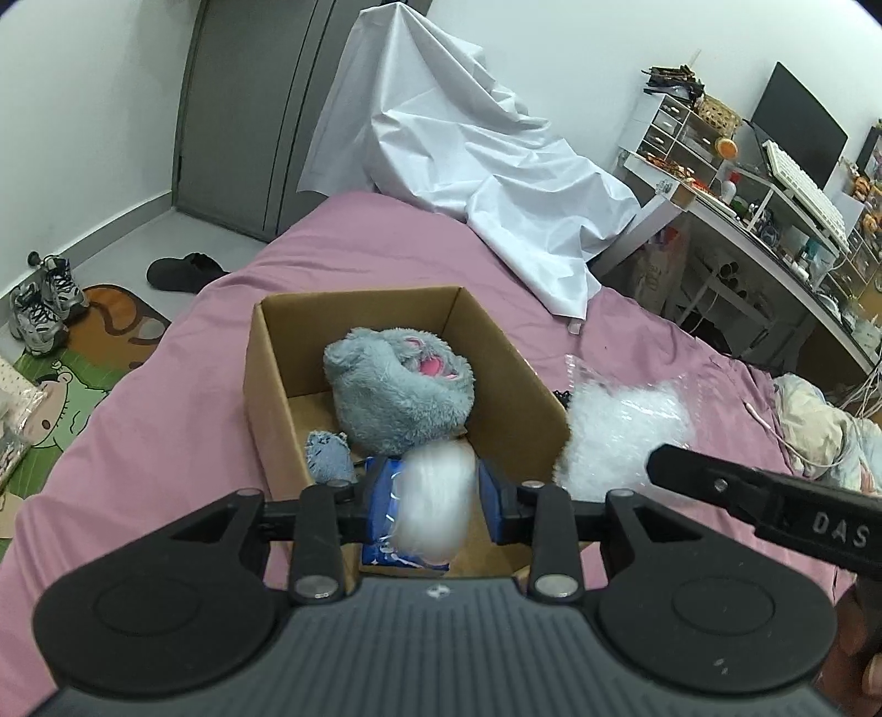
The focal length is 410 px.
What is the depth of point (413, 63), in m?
0.586
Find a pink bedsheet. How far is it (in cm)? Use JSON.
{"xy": [166, 447], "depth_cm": 22.3}
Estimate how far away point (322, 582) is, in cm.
6.0
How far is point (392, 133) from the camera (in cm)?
57.6
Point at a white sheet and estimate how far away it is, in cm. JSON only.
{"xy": [414, 120], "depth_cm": 59.8}
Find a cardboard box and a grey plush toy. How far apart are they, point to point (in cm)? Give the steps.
Cardboard box: pixel (516, 427), depth ≈ 27.1 cm
Grey plush toy: pixel (402, 391), depth ≈ 24.4 cm
Gap in the image plane ≈ 7.8 cm
Depth gap = 27.1 - 24.4 = 2.7 cm
Distance = √(gap in the image plane² + depth gap²) = √(7.8² + 2.7²) = 8.3 cm
